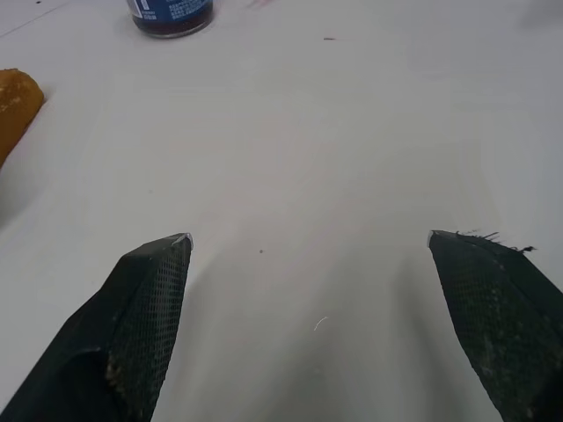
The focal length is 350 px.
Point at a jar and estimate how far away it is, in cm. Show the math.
Position in the image: (161, 18)
Opposite edges: (133, 18), (211, 18)
Size in pixels = 211 - 133 = 78 px
Physical size: about 5.1 cm
Distance = focal length * physical size / size in pixels = 350 * 5.1 / 78 = 22.9 cm
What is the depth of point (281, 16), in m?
0.24
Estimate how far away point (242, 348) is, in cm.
11.6
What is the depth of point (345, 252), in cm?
13.2
